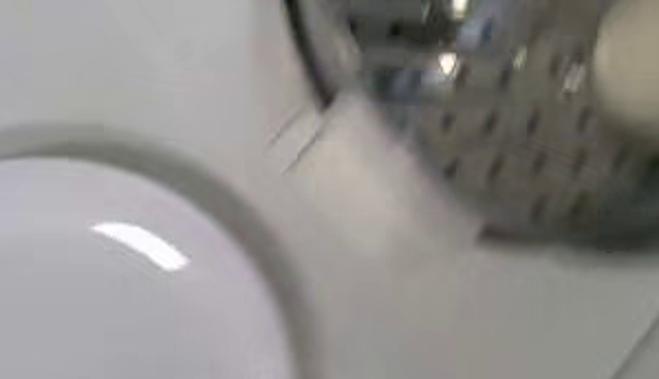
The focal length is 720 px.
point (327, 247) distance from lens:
0.506 m
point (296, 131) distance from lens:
0.499 m
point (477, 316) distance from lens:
0.534 m
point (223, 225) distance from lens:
0.489 m
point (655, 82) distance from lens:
0.355 m
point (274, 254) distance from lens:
0.497 m
